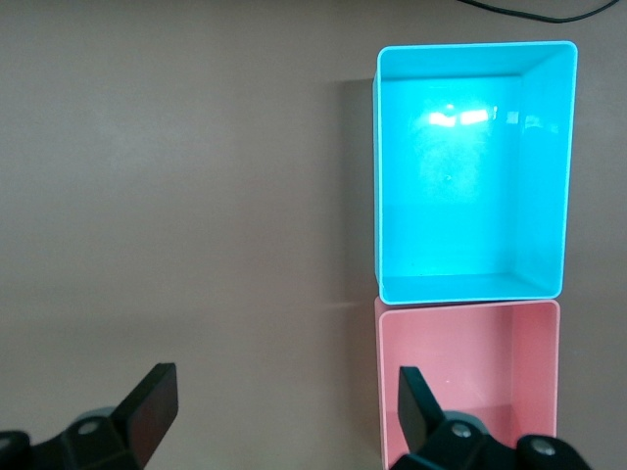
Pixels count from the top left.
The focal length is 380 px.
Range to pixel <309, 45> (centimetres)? ~54.3 centimetres
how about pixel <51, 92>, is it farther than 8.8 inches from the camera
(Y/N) Y
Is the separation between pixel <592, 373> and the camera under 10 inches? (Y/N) N
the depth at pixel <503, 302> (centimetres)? ~50.3 centimetres
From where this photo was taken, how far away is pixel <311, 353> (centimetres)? ~60.6 centimetres
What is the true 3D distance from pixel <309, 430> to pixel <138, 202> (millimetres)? ~457 millimetres
